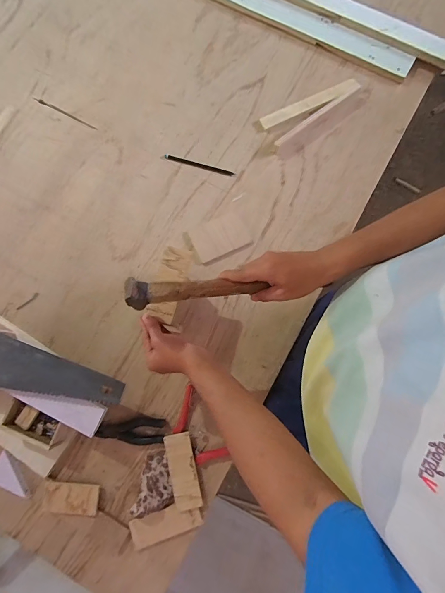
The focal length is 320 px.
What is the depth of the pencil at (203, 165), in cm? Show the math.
Opposite edges: (163, 156), (235, 175)
Real size across the line of sight ≈ 16.9 cm
Size in pixels = √((235 - 163)² + (175 - 156)²) = 74 px
Distance from the camera = focal length × real size / size in pixels = 320 × 16.9 / 74 = 73.1 cm
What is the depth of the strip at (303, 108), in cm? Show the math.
Opposite edges: (260, 125), (358, 82)
Real size across the line of sight ≈ 25.0 cm
Size in pixels = √((358 - 260)² + (125 - 82)²) = 107 px
Distance from the camera = focal length × real size / size in pixels = 320 × 25.0 / 107 = 74.8 cm
